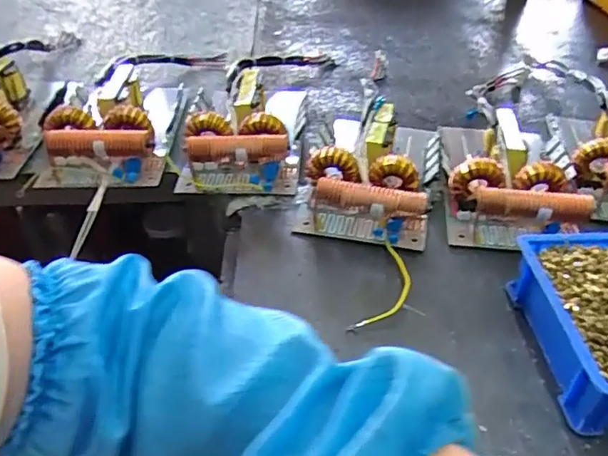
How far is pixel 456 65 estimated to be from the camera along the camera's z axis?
86.5 centimetres

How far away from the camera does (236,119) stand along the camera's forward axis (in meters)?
0.59

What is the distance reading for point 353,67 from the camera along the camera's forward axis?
0.83 metres

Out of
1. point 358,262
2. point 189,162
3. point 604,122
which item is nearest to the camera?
point 358,262

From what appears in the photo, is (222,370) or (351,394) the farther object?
(222,370)

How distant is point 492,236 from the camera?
0.51m

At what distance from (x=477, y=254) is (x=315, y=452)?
0.34 metres

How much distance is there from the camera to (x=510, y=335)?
0.42 meters

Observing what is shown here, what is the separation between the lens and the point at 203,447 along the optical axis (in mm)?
231

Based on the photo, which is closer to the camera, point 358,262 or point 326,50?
point 358,262

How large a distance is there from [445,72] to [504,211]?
1.400 ft

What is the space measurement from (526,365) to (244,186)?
31.4cm

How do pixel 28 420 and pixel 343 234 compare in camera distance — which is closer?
pixel 28 420

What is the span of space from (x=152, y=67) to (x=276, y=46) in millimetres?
221

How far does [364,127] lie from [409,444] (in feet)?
1.35

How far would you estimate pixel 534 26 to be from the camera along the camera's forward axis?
123.1cm

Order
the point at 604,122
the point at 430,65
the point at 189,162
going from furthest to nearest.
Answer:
the point at 430,65, the point at 604,122, the point at 189,162

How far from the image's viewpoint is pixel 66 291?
0.842 ft

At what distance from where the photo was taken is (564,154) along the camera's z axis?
1.911 feet

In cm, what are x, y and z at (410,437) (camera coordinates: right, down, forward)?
(4.1, 8.1, 20.4)

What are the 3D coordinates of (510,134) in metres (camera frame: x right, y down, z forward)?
(0.248, -0.112, 0.626)

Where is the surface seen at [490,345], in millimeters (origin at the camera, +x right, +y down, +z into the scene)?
(145, 91, 407)

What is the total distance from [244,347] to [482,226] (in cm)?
33.3
